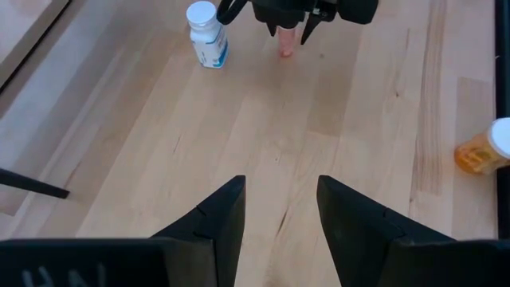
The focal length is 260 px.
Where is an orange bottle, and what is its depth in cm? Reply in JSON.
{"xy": [482, 155], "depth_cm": 28.2}
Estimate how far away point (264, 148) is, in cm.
34.3
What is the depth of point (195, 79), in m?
0.393
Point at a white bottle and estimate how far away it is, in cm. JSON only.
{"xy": [208, 36], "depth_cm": 34.0}
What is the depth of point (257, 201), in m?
0.318
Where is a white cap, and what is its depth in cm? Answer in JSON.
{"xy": [197, 20], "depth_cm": 32.4}
